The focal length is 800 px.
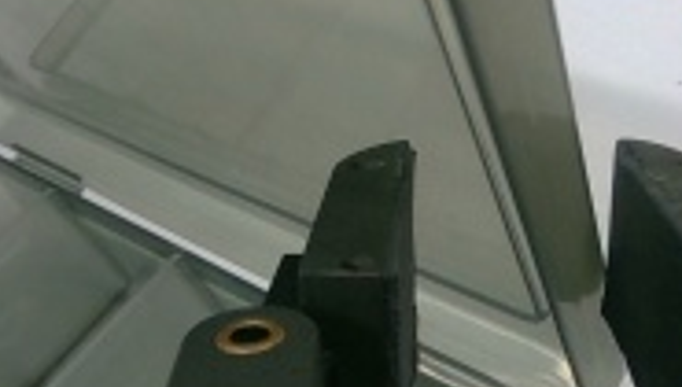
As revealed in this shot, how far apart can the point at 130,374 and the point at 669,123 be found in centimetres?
15.8

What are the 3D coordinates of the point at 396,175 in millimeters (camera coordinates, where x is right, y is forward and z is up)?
(7, 97, 2)

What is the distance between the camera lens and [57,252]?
219 mm

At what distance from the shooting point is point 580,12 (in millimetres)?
265

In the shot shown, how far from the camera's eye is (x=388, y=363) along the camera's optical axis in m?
0.079

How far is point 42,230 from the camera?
8.45 inches

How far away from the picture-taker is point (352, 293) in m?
0.077

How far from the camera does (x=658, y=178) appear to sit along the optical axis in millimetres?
90

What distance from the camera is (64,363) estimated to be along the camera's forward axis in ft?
0.755

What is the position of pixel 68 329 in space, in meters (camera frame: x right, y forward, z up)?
(-0.073, 0.230, -0.038)

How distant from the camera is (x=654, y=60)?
0.240 metres

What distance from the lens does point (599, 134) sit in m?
0.227

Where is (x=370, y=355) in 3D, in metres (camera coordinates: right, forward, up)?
(0.003, 0.079, -0.016)
